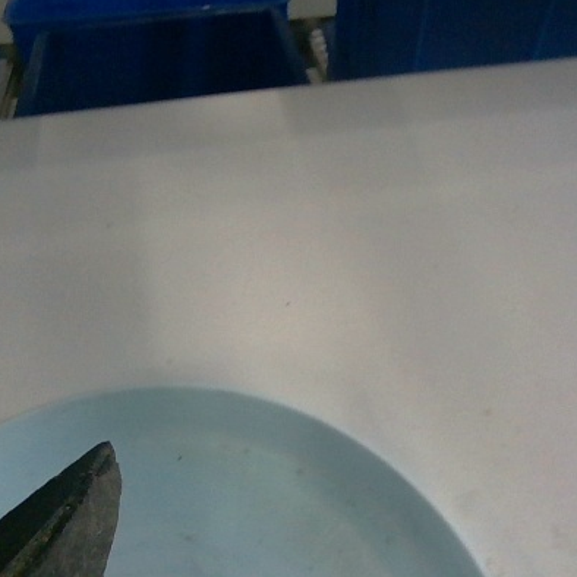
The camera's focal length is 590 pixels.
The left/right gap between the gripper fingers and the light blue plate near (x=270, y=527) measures 2.1cm to the left.
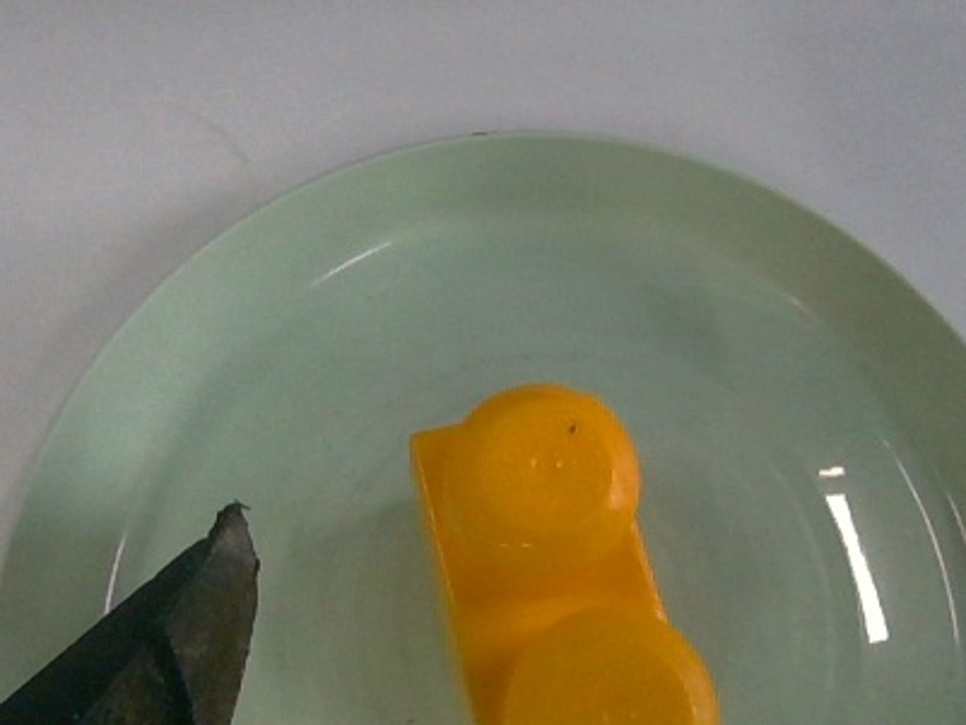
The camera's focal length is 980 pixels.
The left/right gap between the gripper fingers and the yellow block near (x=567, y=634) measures 0.8cm to the left.
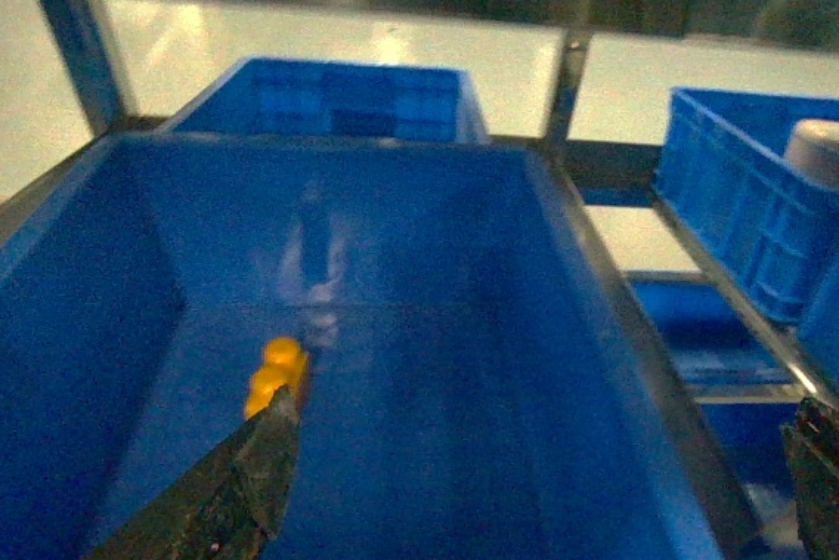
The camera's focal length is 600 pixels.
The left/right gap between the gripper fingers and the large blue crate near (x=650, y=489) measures 6.4cm to the right.
